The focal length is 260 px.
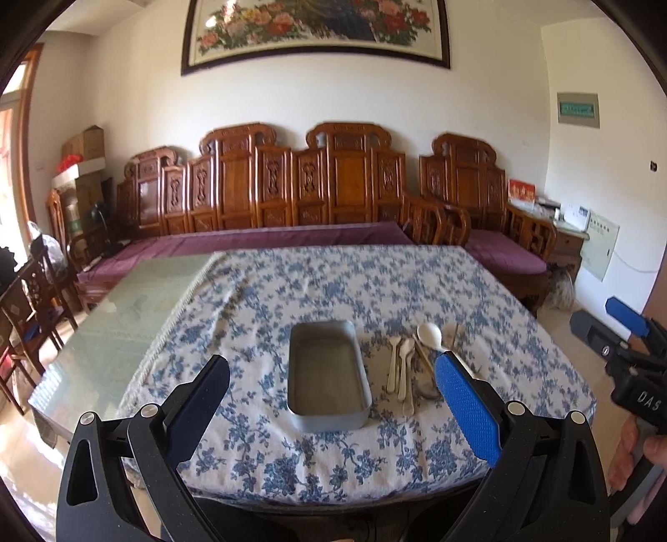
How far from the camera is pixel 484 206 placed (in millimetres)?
1529

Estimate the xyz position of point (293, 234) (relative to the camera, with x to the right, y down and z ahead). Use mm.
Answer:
(-221, -278, 1414)

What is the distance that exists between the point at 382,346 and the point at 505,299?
448mm

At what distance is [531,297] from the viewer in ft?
3.95

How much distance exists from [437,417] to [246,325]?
443 mm

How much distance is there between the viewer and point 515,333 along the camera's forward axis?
0.52m

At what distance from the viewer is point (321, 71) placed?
120.3cm

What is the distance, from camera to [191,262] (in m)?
0.85

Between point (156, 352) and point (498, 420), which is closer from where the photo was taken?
point (498, 420)

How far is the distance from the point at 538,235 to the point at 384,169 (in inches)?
42.11

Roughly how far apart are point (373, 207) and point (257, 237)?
2.368 feet

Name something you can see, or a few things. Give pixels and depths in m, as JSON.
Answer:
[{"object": "worktop", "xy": [417, 284], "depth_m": 0.725}, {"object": "tin", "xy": [327, 372], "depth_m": 0.450}]

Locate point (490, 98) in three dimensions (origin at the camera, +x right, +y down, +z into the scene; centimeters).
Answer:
(115.2, -135.4, 123.8)

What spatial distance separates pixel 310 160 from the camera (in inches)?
56.51

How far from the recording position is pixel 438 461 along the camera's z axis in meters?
0.29

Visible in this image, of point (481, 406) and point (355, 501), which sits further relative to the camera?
point (355, 501)

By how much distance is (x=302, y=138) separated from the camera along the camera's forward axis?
4.637ft

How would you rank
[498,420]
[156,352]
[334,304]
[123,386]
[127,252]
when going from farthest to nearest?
[127,252] > [334,304] > [156,352] > [123,386] > [498,420]
